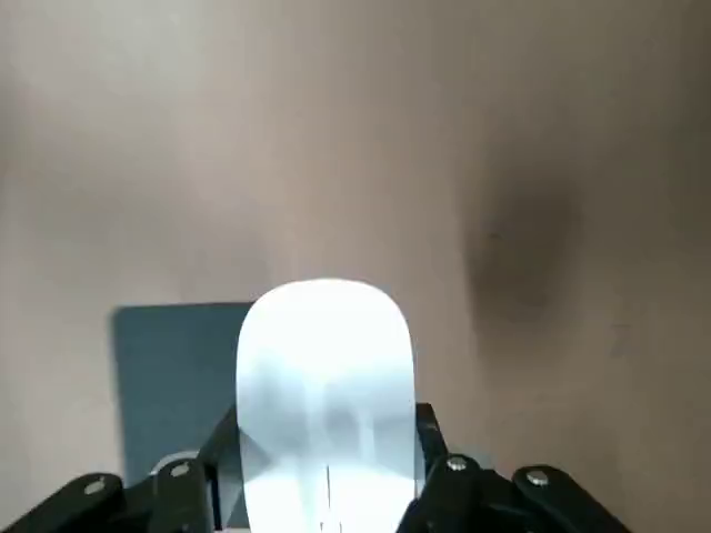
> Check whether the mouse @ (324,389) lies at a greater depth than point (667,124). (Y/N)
N
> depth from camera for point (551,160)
25.7 cm
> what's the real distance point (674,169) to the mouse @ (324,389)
24.1 cm
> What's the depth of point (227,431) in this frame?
12.8 cm
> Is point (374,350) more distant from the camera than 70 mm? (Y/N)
Y
